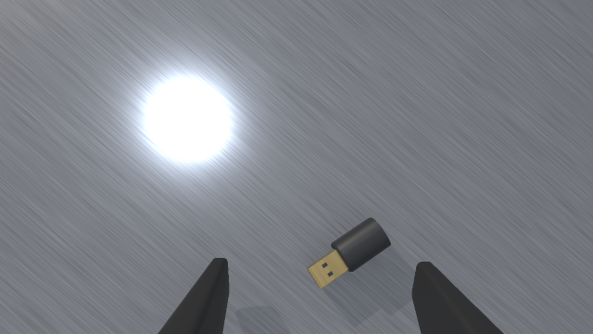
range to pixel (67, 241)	143 millimetres
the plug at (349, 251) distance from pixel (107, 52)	114 millimetres
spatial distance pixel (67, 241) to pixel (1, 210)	25 millimetres
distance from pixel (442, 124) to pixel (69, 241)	144 millimetres
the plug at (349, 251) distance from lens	139 millimetres
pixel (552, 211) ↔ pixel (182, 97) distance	150 millimetres
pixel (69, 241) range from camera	143 millimetres
